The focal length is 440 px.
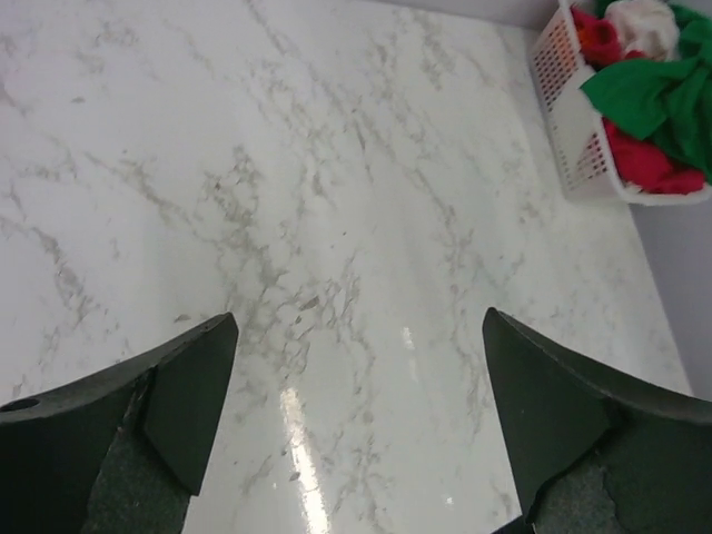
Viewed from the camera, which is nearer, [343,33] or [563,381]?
[563,381]

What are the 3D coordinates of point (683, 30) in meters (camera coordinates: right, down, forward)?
(0.422, -0.313, 0.567)

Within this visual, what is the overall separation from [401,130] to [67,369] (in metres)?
0.453

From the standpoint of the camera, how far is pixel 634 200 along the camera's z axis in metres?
0.614

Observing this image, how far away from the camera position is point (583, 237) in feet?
2.277

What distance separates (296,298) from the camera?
45.7cm

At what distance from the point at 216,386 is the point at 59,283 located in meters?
0.319

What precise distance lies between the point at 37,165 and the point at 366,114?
357 mm

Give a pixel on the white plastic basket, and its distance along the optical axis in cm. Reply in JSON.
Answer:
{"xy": [579, 150], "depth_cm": 65.2}

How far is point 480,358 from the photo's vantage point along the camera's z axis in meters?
0.545

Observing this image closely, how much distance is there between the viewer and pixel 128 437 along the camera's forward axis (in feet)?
0.270

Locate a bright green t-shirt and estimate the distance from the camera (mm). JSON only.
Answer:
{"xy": [651, 94], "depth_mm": 570}

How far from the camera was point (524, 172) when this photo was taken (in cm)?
66.6

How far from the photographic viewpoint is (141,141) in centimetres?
42.4

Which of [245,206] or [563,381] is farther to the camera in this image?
[245,206]

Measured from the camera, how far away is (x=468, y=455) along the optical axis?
50.6cm

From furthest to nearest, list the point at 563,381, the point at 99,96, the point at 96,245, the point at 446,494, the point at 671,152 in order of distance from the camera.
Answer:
1. the point at 671,152
2. the point at 446,494
3. the point at 99,96
4. the point at 96,245
5. the point at 563,381

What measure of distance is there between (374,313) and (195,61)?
1.107ft

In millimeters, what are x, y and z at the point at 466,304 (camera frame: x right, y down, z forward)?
(133, 45, 555)
